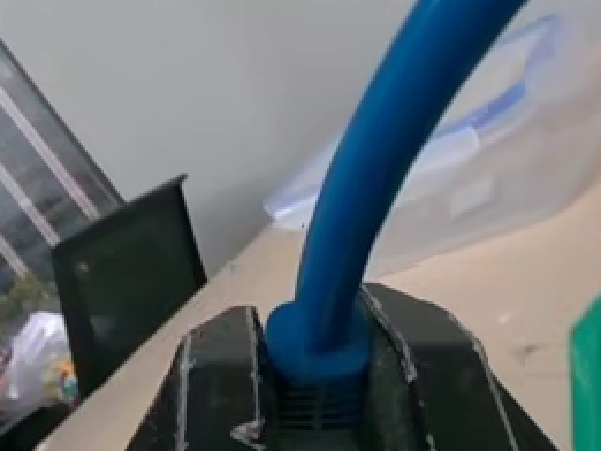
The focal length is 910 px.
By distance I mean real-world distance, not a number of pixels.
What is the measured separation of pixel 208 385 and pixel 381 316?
0.78 inches

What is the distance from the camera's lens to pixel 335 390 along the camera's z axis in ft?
0.282

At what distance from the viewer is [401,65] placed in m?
0.067

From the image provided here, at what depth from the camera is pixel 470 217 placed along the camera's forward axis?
529mm

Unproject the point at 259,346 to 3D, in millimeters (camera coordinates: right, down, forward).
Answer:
(-4, 11, 85)

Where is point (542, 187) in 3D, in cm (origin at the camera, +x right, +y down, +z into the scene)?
(12.7, -2.0, 49.8)

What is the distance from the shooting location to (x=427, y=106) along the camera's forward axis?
0.067m

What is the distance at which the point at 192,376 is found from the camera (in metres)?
0.077

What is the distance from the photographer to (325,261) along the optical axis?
79mm

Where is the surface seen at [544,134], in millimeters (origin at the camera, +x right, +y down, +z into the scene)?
(130, -49, 502)

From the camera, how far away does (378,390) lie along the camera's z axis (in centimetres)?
8.0

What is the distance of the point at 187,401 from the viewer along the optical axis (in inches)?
2.88

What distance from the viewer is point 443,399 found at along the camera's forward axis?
73 mm
